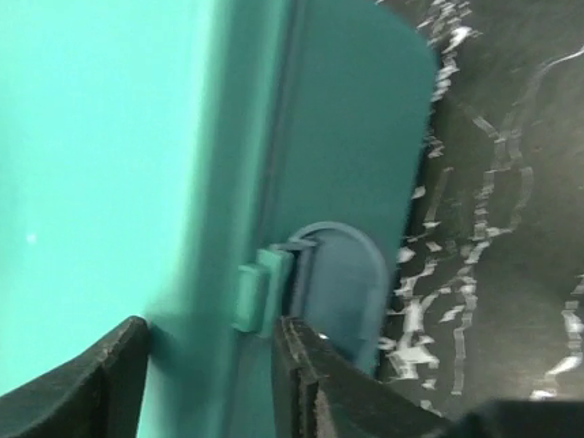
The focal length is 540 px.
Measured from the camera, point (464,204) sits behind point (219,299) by 101 millimetres.
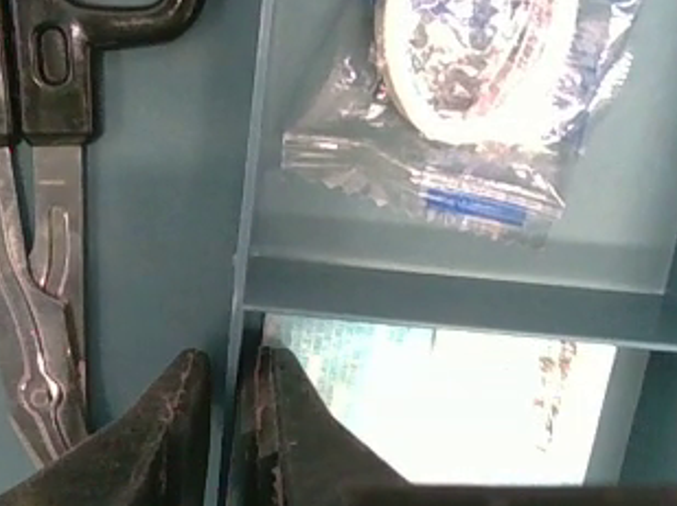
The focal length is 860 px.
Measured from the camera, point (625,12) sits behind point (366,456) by 43 millimetres.
